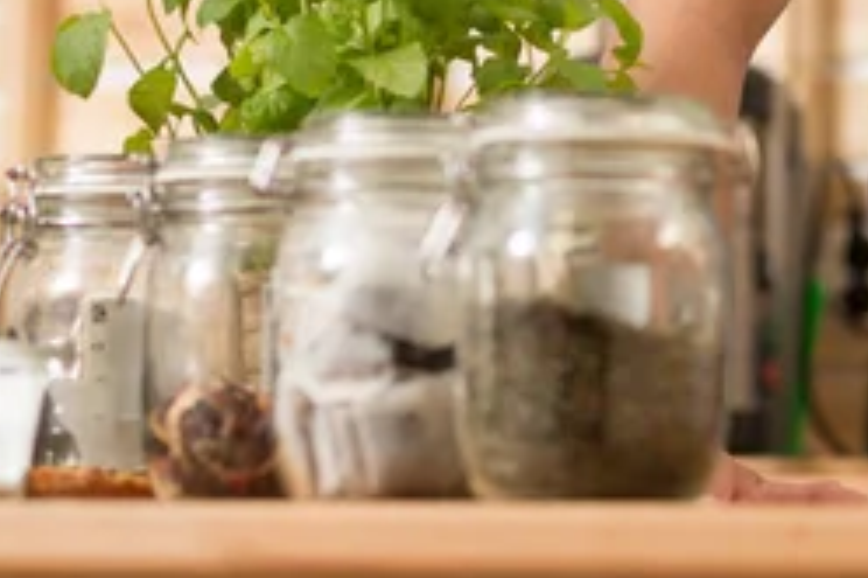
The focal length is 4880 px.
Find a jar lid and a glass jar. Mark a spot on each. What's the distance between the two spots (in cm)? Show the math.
Jar lid: pixel (603, 124), depth ≈ 212.8 cm
Glass jar: pixel (593, 296), depth ≈ 211.9 cm
Difference across the image ≈ 7.4 cm
Depth difference = 212.8 − 211.9 = 0.9 cm
Distance = √(difference across the image² + depth difference²) = √(7.4² + 0.9²) = 7.5 cm
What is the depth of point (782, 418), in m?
4.541
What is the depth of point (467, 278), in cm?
213.9
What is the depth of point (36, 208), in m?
2.462
